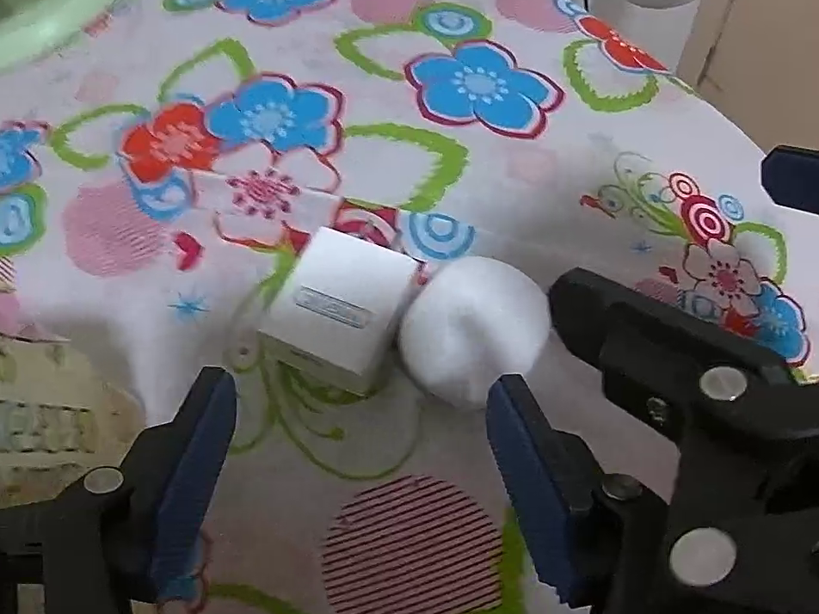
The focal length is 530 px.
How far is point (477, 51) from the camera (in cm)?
28.6
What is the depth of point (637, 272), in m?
0.20
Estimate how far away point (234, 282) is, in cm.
20.6
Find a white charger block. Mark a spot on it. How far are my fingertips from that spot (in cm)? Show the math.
Where the fingertips would meet: pixel (355, 380), depth ≈ 13.1 cm
White charger block: pixel (334, 315), depth ≈ 16.8 cm
Forward = object depth - fingertip depth = 16.8 - 13.1 = 3.7 cm
Right of the fingertips ≈ -0.7 cm
Down from the fingertips ≈ -1.1 cm
Total distance = √(forward² + right² + down²) = √(3.7² + (-0.7)² + (-1.1)²) = 3.9 cm
